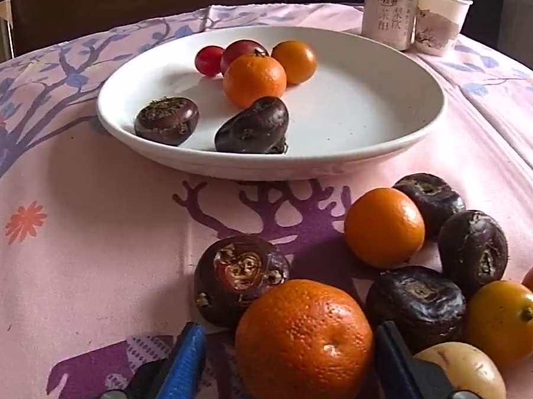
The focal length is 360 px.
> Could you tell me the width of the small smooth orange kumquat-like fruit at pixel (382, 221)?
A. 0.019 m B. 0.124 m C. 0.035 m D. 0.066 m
C.
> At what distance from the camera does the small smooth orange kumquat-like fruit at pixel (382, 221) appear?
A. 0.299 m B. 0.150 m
B.
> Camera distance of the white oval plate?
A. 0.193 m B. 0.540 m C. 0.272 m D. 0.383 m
C.
